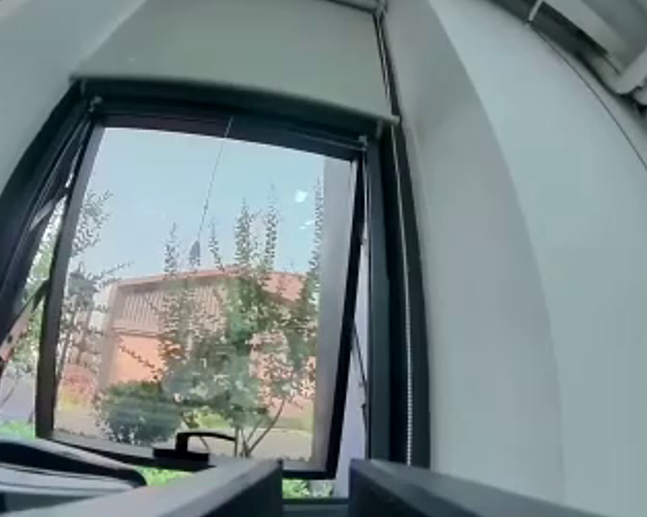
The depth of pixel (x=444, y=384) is 0.401 meters.
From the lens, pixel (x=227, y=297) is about 0.652 meters away.
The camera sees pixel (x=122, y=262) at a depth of 0.614 meters.
